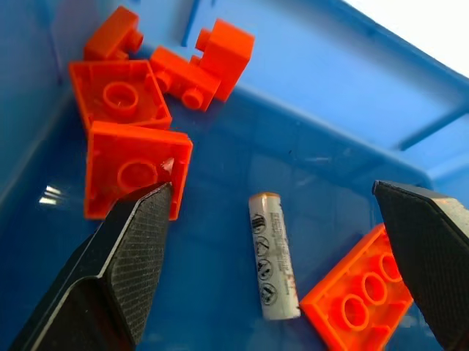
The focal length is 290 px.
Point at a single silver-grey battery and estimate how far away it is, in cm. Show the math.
Position in the image: (272, 256)
Opposite edges: (261, 193), (282, 320)
Size in pixels = sqrt((282 - 261)^2 + (320 - 193)^2) = 129 px
Physical size: about 5.4 cm
Depth = focal length * physical size / size in pixels = 290 * 5.4 / 129 = 12.1 cm
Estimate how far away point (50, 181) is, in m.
0.107
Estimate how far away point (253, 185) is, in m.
0.146
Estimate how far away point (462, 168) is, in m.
0.178
